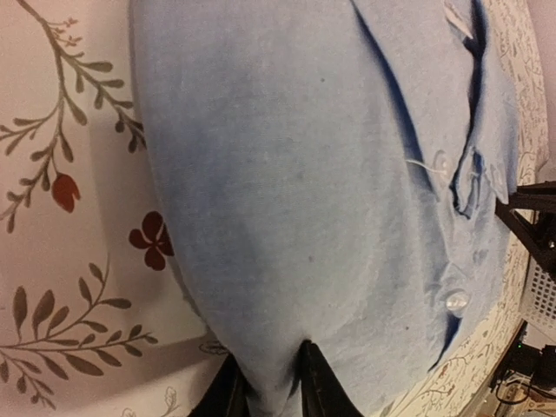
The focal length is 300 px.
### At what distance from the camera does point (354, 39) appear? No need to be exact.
That's 11 centimetres.

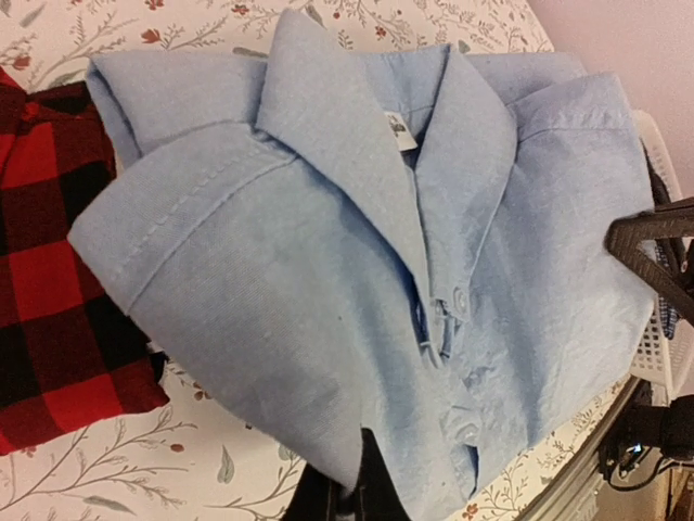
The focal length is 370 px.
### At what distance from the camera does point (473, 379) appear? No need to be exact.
That's 16 centimetres.

